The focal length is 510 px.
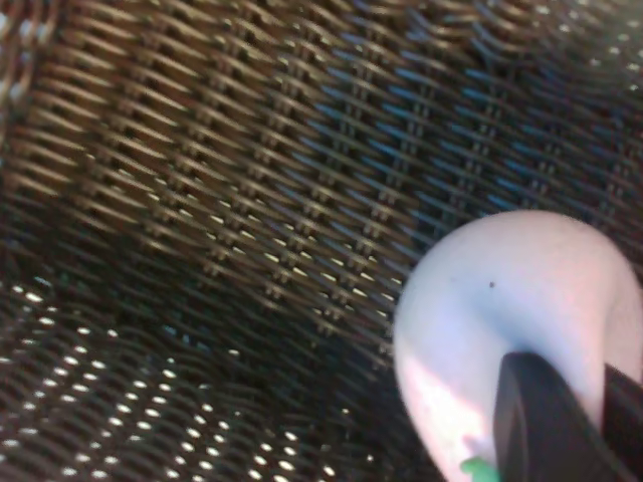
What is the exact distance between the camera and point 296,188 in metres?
0.231

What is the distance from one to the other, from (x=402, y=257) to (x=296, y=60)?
0.326 ft

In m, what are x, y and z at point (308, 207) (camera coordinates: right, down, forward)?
(-0.007, -0.010, 0.230)

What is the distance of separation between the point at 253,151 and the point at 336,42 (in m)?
0.060

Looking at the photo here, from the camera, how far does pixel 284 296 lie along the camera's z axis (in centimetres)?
23.1

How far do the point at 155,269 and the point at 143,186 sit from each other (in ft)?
0.127

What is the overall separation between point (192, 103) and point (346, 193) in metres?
0.081

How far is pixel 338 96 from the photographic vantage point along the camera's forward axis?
0.752ft

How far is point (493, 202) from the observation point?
223mm

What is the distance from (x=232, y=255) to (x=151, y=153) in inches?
2.37

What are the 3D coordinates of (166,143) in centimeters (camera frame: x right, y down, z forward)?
(-7.2, -4.0, 23.6)

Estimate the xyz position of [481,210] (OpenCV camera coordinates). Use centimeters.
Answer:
(6.8, -0.8, 22.3)

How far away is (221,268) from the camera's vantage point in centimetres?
23.4

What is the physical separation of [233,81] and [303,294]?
0.332 feet

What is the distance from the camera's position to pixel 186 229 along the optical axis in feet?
0.772

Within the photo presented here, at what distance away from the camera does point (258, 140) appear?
232mm

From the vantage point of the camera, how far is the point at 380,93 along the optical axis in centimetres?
22.7

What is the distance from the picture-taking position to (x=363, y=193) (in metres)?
0.228
